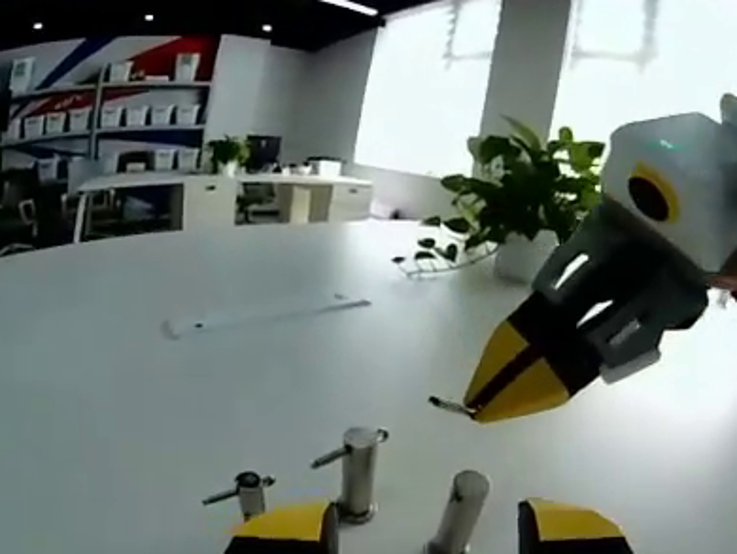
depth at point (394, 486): 25 cm
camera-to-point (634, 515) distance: 22 cm
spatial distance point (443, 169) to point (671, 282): 338 cm
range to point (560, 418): 34 cm
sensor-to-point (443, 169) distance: 336 cm
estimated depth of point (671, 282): 15 cm
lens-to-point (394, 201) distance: 387 cm
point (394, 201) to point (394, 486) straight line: 373 cm
